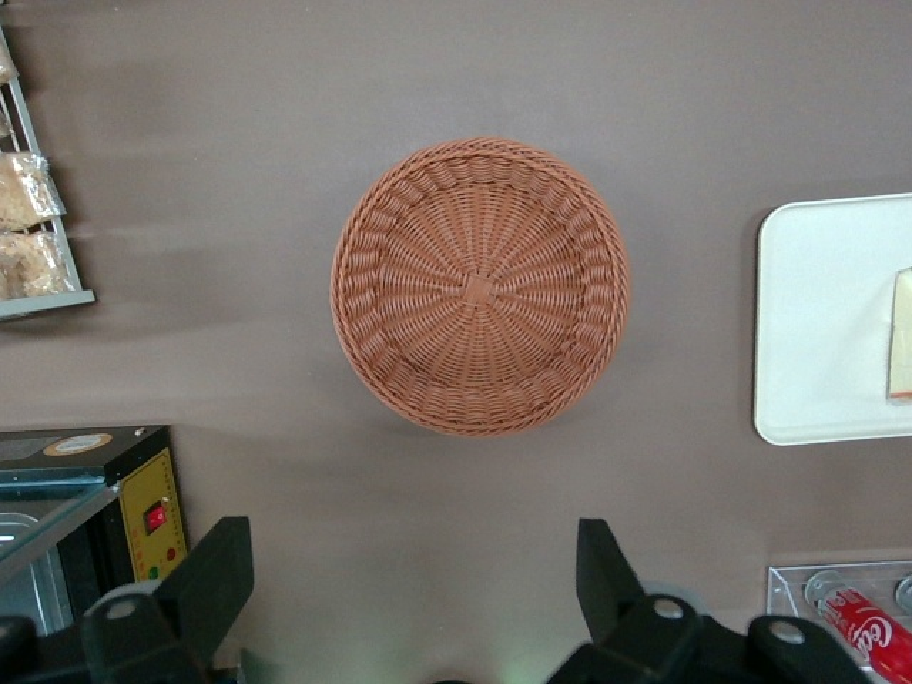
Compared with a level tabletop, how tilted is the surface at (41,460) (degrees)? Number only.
88

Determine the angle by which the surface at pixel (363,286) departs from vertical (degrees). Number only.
37

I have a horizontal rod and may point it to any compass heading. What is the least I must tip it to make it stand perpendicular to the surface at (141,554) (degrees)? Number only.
1

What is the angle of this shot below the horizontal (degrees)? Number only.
79

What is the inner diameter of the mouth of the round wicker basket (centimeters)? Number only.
27

